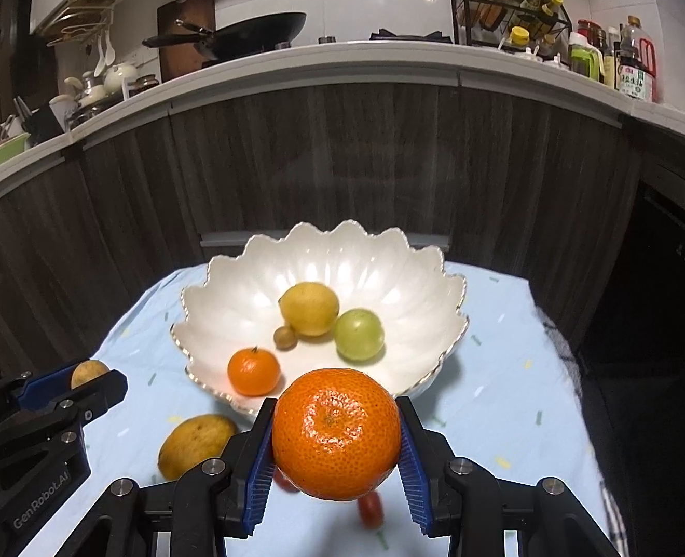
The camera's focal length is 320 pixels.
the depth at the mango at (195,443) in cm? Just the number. 20.3
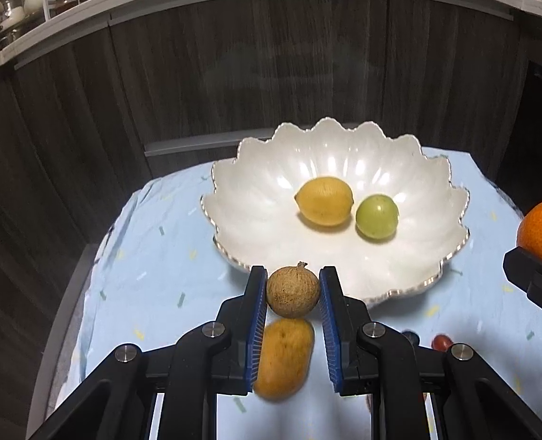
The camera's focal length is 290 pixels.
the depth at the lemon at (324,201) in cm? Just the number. 30.6
